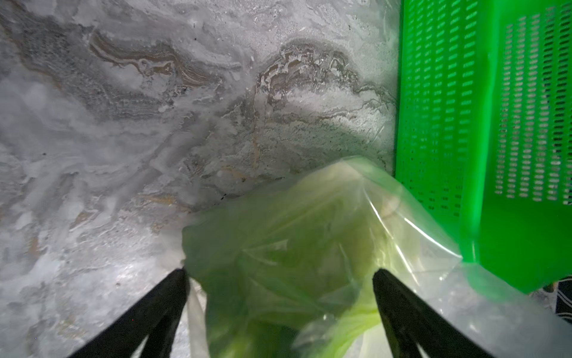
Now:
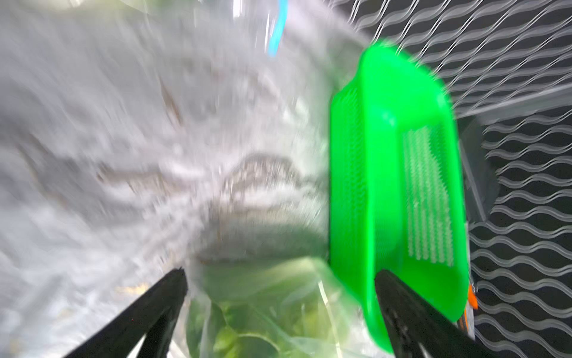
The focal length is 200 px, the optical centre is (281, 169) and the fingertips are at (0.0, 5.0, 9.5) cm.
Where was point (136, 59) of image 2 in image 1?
out of view
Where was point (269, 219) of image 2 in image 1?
[319, 129]
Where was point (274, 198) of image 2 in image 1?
[325, 103]
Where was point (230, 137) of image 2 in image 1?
[264, 10]
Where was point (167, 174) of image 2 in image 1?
[183, 54]
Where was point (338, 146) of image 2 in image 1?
[415, 32]
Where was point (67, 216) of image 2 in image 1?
[62, 98]
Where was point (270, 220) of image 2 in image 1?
[321, 131]
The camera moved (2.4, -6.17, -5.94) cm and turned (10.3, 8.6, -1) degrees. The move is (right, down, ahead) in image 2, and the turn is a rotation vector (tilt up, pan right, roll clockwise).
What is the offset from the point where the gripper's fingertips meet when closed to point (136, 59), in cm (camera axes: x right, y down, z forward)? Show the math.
Match in image 1: out of view, so can't triangulate
Estimated depth: about 21.2 cm
Right of the camera: about -15.4 cm
Down from the camera: about -10.9 cm
Offset = (right, down, depth) - fingertips = (-15.4, -10.9, 21.2) - (0.0, 5.0, 9.5) = (-15.4, -15.9, 11.7) cm
Between the fingers? no
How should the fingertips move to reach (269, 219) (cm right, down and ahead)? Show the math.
Match in image 1: (319, 129)
Lens distortion: small, but non-square pixels can throw off triangulation
Estimated depth: about 27.0 cm
Right of the camera: about -1.7 cm
Down from the camera: about 6.3 cm
Offset = (right, down, depth) - fingertips = (-1.7, 6.3, 27.0) - (0.0, 5.0, 9.5) = (-1.7, 1.3, 17.5) cm
Between the fingers? no
